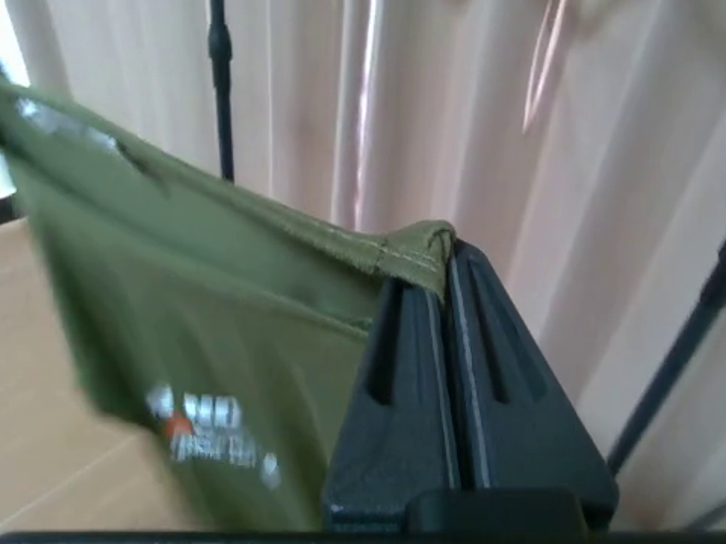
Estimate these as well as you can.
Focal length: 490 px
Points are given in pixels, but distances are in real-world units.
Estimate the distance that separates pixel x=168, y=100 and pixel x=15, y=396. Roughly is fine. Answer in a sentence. A straight line from pixel x=168, y=100 to pixel x=15, y=396 would be 795 millimetres long.
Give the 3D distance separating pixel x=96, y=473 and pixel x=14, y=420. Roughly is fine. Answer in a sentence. Pixel x=14, y=420 lies at a distance from pixel x=96, y=473 of about 268 millimetres.
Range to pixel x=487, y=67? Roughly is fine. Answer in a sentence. Pixel x=487, y=67 is at a depth of 659 millimetres.
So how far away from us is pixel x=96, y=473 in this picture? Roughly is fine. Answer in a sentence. The distance from the camera to pixel x=96, y=473 comes out to 1076 millimetres.
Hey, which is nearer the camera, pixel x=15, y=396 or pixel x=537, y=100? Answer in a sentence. Between pixel x=15, y=396 and pixel x=537, y=100, the one closer to the camera is pixel x=537, y=100.
